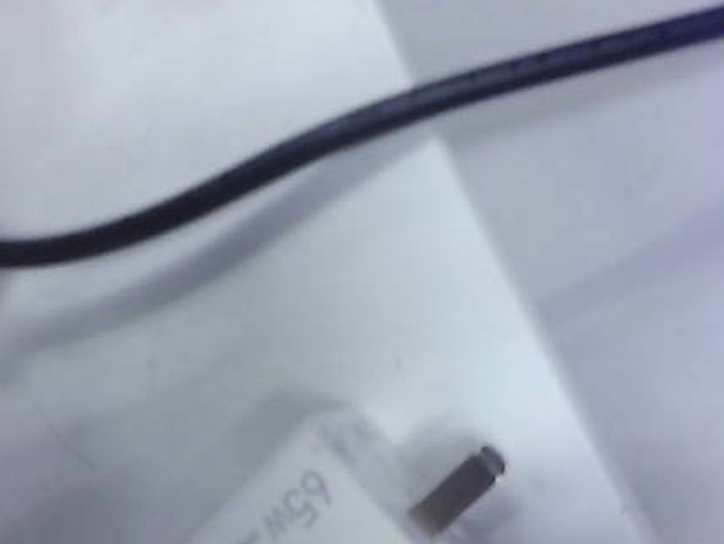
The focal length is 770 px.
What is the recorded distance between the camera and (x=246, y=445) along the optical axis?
0.524 feet

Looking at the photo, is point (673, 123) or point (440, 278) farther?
point (673, 123)

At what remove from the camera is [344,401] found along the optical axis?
155mm

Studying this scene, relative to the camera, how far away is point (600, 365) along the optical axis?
192mm

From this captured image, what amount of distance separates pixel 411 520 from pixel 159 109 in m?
0.105

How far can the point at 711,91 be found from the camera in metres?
0.191

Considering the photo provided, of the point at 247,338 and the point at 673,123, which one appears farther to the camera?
the point at 673,123

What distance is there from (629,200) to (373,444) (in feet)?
0.310

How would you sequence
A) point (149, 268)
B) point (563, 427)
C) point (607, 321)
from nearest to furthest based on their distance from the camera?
point (563, 427)
point (149, 268)
point (607, 321)

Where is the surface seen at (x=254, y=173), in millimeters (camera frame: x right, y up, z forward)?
(-21, 20, 153)

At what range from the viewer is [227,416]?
0.530ft

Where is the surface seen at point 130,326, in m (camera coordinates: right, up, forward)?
(-0.052, -0.012, 0.170)

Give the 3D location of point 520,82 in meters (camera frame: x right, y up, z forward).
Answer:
(0.030, 0.036, 0.149)

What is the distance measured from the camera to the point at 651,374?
0.620ft

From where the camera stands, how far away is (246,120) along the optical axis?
16.7 cm

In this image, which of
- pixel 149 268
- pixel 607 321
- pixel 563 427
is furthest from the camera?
pixel 607 321

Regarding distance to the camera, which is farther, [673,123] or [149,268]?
[673,123]

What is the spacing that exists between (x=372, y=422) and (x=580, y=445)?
0.128ft

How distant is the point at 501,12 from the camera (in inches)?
7.94

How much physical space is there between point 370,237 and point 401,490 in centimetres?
5.0

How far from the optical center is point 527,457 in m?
0.144

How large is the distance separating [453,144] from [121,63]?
8.5cm
